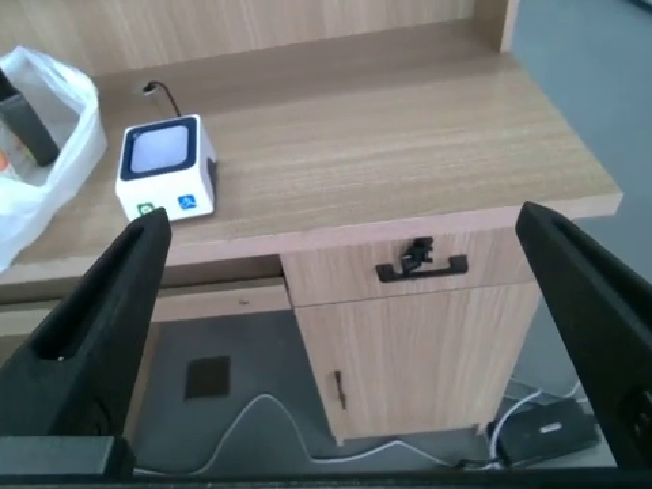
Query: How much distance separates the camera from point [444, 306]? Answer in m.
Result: Around 0.657 metres.
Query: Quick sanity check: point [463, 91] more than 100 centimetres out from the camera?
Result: No.
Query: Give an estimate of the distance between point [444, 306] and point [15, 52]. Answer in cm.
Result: Somewhere around 69.5 centimetres.
